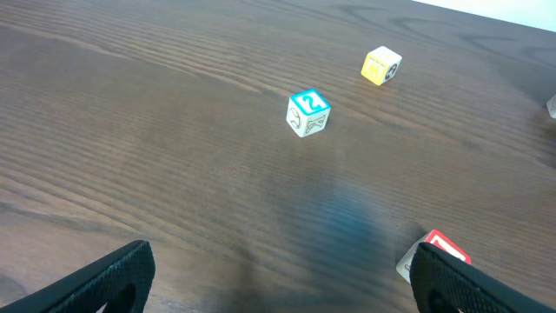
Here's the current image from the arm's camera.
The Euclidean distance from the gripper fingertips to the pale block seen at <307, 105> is 18.5 cm.
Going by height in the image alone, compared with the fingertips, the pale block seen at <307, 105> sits higher.
